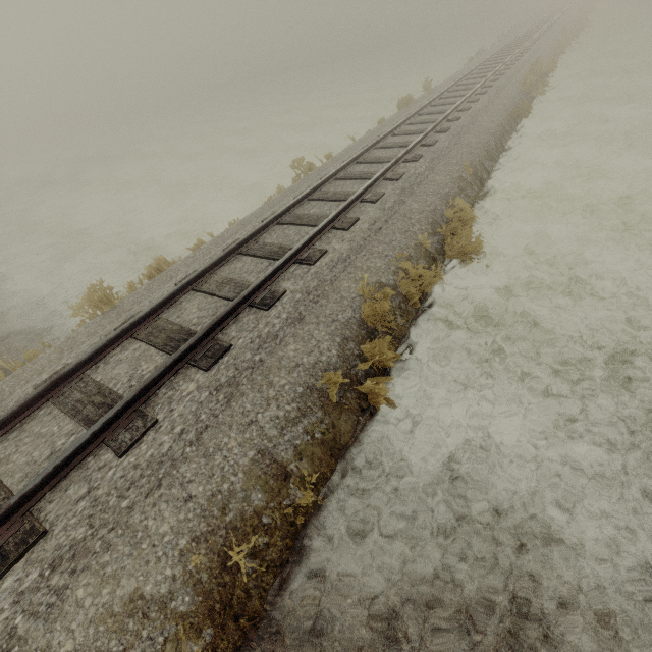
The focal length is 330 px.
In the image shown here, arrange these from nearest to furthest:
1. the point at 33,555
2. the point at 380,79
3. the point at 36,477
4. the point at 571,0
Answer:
the point at 33,555
the point at 36,477
the point at 380,79
the point at 571,0

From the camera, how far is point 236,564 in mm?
3152

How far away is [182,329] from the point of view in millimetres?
5402

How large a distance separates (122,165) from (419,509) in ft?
93.2

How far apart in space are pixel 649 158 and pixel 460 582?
42.5 feet

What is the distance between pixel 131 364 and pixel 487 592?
529 cm

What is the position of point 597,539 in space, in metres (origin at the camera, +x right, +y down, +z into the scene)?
(2.63, 2.06, 3.15)

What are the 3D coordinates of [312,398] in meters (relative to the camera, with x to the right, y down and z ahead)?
(-0.18, 0.95, 4.25)

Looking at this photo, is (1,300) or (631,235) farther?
(1,300)

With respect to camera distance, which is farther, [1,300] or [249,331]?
[1,300]

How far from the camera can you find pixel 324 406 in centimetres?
425

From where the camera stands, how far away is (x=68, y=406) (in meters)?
4.55

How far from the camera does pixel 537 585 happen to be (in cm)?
297

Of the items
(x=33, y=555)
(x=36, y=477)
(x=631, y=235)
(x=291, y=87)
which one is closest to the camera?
(x=33, y=555)

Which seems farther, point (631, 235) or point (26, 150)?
point (26, 150)

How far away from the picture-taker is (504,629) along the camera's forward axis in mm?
2789

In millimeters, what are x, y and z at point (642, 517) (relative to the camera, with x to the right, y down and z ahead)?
(3131, 1891, 3227)

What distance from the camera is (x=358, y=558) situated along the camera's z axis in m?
3.35

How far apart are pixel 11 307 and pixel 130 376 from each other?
7.49 metres

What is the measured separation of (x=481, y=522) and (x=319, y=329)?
10.2 feet

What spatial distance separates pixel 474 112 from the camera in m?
12.4
